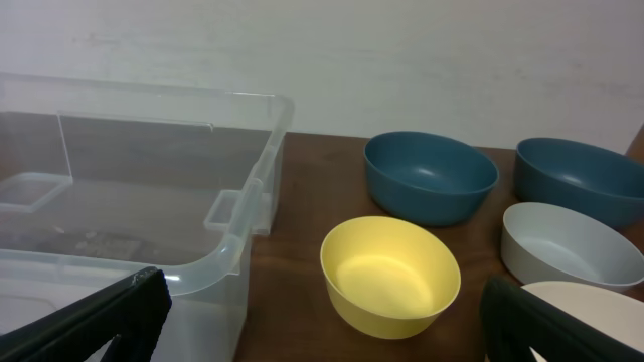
Edge to edge, the yellow bowl near (389, 266) spans 11.5 cm.
Checking the yellow bowl near (389, 266) against the dark blue bowl near (433, 177), the farther from the camera turns out to be the dark blue bowl.
